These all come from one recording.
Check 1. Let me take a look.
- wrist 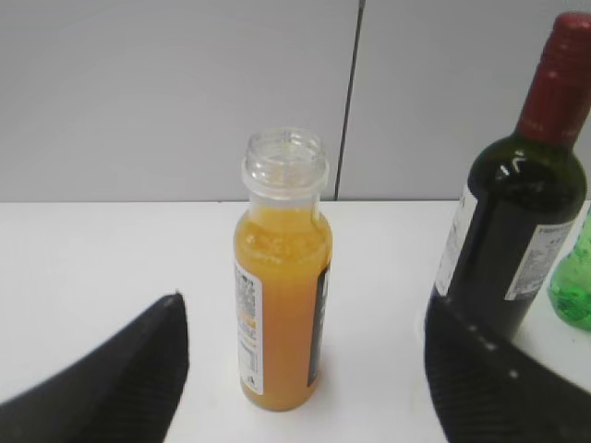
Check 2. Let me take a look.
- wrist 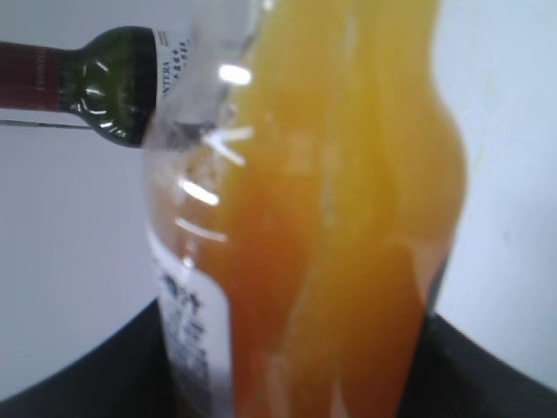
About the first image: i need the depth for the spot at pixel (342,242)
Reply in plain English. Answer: The camera is 44.3 centimetres from the spot at pixel (342,242).
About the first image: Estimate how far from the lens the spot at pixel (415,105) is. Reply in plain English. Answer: About 44.5 centimetres.
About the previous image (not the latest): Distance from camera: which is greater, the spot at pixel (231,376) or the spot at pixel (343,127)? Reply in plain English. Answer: It's the spot at pixel (343,127).
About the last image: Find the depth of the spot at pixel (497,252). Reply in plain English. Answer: 16.4 centimetres.
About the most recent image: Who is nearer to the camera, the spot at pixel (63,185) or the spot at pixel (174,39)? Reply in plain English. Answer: The spot at pixel (174,39), I think.
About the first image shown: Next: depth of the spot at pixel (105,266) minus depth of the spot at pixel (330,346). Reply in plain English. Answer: Something like 6.4 centimetres.
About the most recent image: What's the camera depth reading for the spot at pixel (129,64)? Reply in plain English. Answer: It's roughly 18.9 centimetres from the lens.
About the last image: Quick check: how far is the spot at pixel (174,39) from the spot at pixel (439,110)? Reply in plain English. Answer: Estimated: 12.4 centimetres.
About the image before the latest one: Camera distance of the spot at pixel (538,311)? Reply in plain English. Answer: It's about 38.3 centimetres away.
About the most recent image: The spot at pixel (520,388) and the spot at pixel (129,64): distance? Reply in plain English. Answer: Estimated: 18.2 centimetres.
